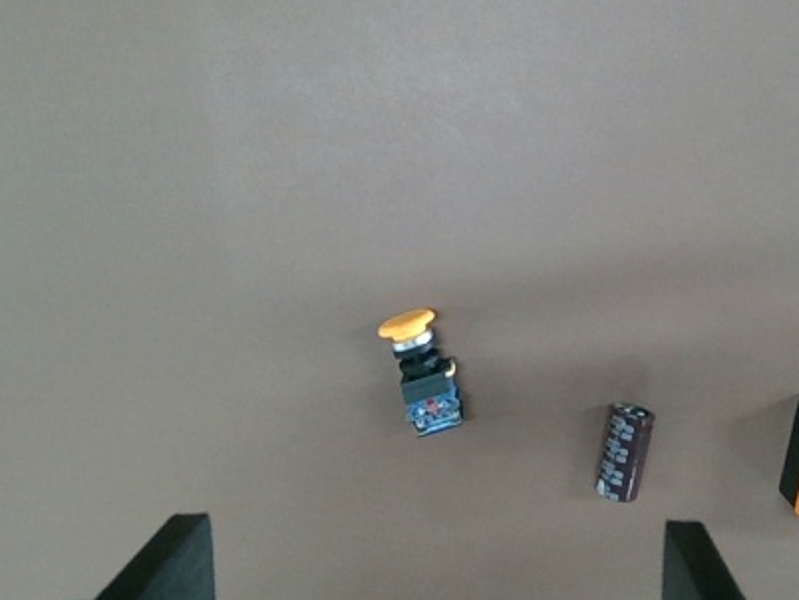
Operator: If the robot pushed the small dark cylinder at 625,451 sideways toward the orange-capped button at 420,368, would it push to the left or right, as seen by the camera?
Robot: left
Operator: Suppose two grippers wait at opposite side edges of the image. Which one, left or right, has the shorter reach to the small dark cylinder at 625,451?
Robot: right
